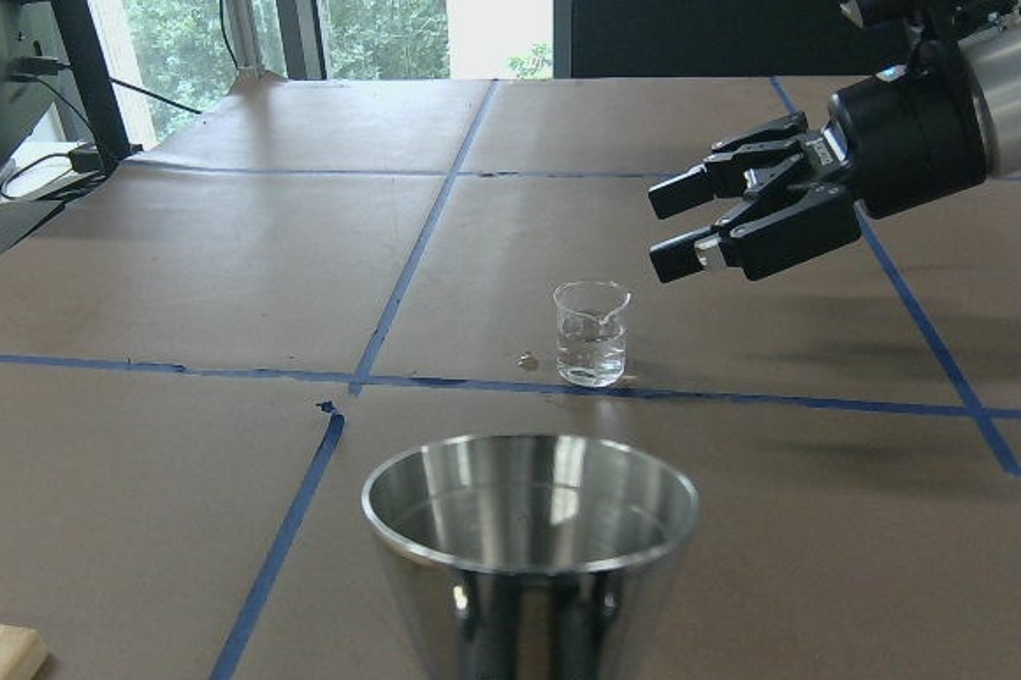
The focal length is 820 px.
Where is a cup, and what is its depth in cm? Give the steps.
Location: (582, 315)
Opposite edges: (557, 333), (624, 333)
Span in the image = 624 − 557 = 67 px
Actual span ≈ 4.4 cm
Distance from the camera = focal length × actual span ÷ span in the image = 820 × 4.4 ÷ 67 = 53.9 cm
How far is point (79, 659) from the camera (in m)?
0.384
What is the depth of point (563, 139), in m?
0.990
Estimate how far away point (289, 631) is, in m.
0.393
